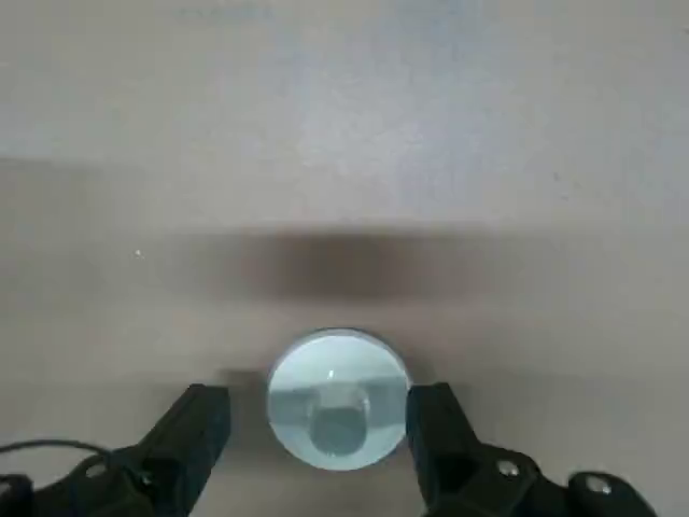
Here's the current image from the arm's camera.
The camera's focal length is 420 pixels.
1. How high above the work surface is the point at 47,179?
0.0cm.
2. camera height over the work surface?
16.8cm.
